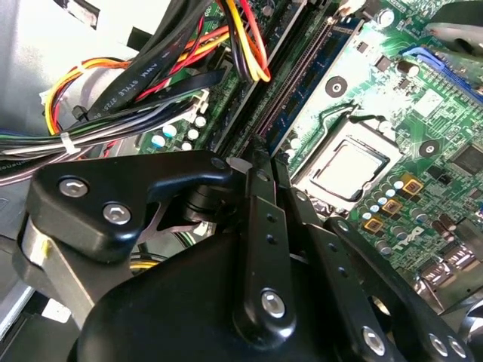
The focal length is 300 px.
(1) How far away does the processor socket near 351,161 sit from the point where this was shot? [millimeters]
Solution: The camera is 182 mm from the processor socket near 351,161.
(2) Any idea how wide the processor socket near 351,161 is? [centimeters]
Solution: About 5.5 cm across.
